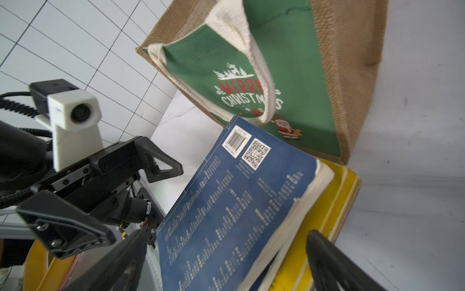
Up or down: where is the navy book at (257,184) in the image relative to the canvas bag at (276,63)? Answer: down
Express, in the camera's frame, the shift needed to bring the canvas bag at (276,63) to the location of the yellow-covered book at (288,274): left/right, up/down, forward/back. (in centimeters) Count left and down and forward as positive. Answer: [-0.6, 17.5, -1.1]
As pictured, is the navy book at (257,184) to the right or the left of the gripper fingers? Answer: right
